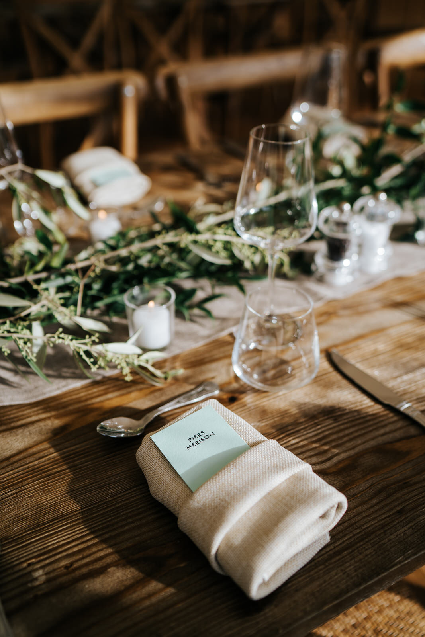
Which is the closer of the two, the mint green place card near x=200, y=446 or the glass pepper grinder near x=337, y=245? The mint green place card
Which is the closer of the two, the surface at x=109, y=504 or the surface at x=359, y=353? The surface at x=109, y=504
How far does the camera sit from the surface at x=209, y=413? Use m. 0.586 m
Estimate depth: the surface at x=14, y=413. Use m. 0.644 m
